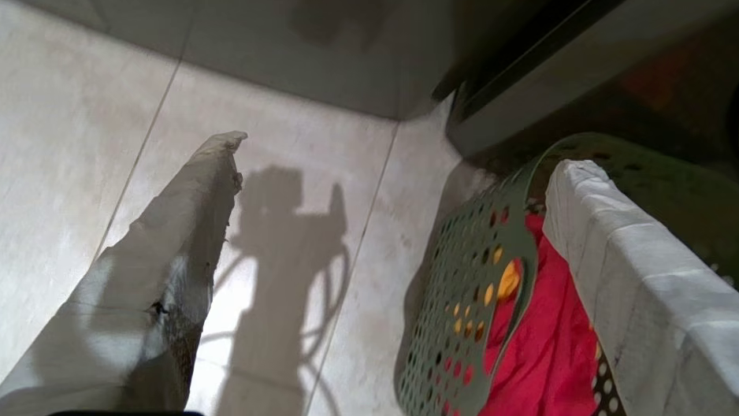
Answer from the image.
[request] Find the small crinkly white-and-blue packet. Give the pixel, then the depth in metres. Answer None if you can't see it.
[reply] None
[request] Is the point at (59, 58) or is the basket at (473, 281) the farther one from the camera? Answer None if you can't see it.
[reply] The point at (59, 58).
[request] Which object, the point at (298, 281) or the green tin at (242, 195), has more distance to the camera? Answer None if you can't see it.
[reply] None
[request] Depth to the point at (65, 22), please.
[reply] Approx. 0.665 m.
